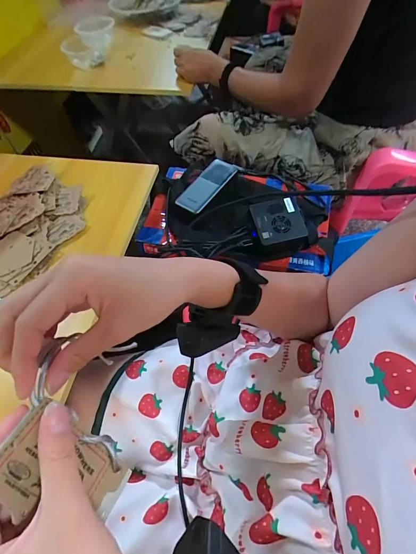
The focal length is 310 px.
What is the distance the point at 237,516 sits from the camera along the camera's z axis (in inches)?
11.77

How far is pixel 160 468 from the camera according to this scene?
0.390m

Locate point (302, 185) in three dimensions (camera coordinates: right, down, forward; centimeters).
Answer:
(18.4, -17.6, 59.4)

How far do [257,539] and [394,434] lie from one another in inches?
6.34

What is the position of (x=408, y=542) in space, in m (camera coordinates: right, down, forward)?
(0.101, 0.134, 0.155)

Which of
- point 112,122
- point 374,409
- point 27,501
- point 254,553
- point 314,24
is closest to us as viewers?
point 27,501

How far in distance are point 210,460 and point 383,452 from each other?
7.89 inches

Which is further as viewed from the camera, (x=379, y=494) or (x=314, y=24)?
(x=314, y=24)

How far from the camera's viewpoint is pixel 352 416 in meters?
0.205

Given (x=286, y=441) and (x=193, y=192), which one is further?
(x=193, y=192)

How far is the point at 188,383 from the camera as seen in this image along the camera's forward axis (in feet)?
1.384

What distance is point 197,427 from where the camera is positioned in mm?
407

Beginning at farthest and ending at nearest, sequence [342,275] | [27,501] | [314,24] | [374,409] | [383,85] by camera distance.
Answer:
[383,85] → [314,24] → [342,275] → [374,409] → [27,501]

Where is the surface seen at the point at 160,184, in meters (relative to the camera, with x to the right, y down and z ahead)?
(-0.095, -0.186, 0.617)

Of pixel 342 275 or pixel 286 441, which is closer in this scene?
pixel 286 441

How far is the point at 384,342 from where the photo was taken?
20.2 centimetres

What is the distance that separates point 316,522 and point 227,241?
1.235 ft

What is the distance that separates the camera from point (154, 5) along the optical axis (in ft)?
3.786

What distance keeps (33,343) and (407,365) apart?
220 mm

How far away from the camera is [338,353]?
0.765 feet

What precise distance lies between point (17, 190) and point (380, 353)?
597mm

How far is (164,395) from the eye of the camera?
1.364 feet

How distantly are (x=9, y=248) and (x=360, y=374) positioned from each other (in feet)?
1.618
